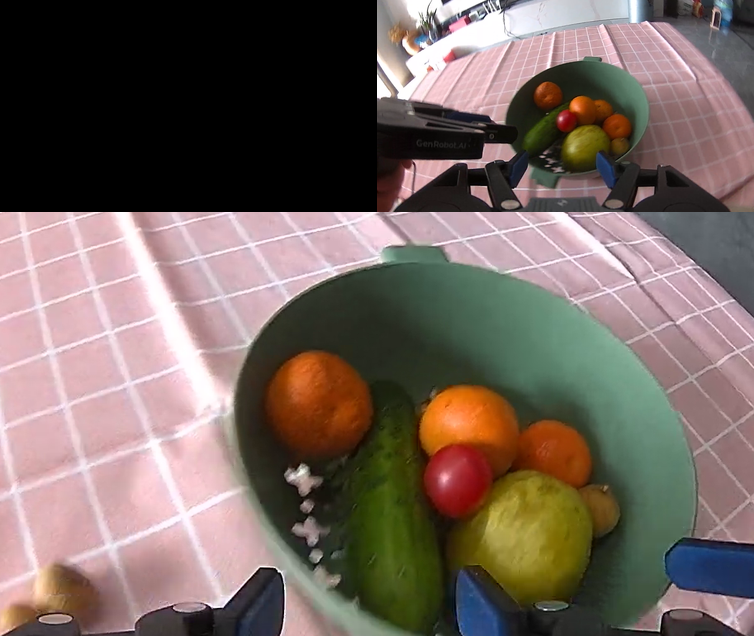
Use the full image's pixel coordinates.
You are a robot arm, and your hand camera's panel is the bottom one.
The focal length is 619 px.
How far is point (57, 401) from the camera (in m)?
0.31
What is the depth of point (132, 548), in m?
0.27
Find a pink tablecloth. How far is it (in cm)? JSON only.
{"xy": [36, 346], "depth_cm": 33.1}
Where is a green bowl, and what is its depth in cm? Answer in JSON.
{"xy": [540, 330], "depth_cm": 30.4}
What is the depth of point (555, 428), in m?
0.29
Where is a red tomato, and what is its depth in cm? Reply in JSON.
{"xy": [455, 480], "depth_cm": 23.7}
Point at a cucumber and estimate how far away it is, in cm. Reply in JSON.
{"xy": [393, 519], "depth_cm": 22.4}
